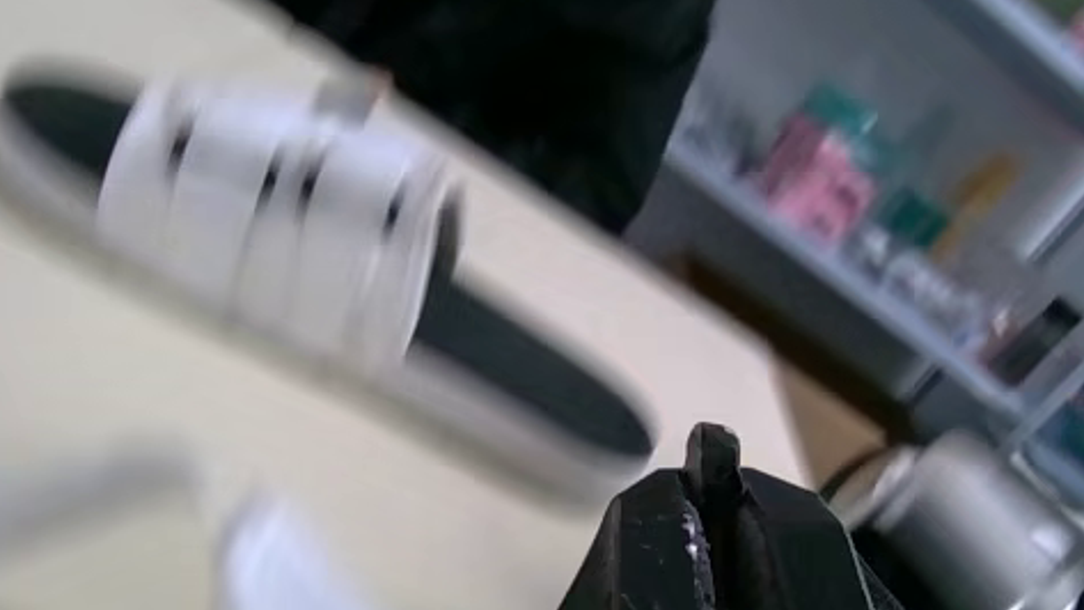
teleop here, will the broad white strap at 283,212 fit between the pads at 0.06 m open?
no
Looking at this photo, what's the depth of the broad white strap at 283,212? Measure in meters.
0.293 m
